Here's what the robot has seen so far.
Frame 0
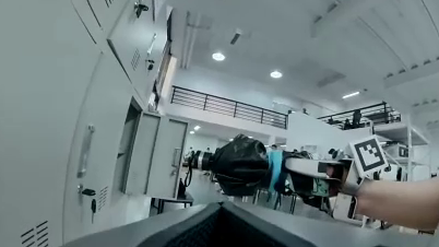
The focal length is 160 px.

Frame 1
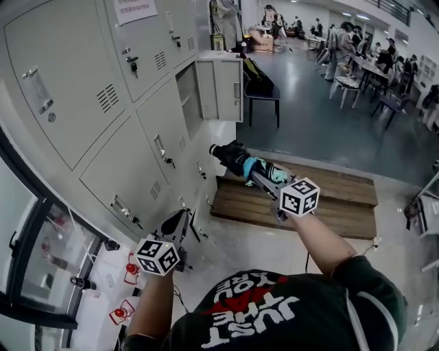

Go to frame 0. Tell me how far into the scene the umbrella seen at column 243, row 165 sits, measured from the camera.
Roughly 12.8 inches

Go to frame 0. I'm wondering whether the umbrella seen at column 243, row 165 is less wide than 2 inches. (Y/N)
N

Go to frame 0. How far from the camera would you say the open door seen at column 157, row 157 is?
Roughly 32.1 inches

